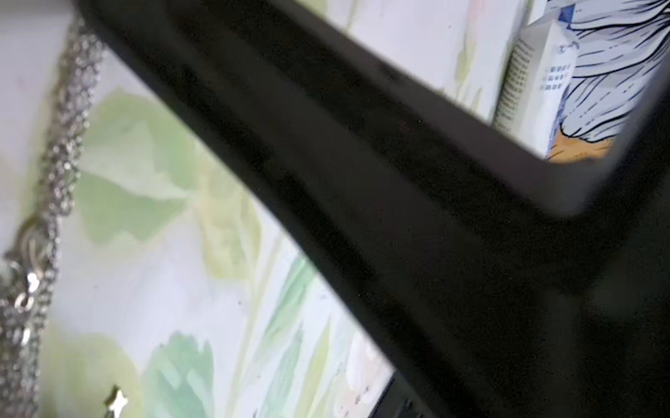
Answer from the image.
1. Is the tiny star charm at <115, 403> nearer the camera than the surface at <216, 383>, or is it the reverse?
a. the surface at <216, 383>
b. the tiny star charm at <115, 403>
b
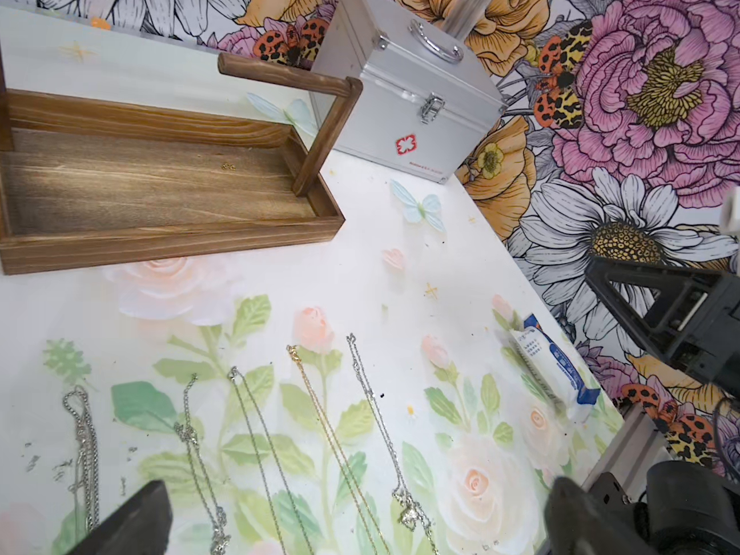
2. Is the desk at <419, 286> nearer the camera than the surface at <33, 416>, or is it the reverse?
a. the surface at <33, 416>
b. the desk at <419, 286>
a
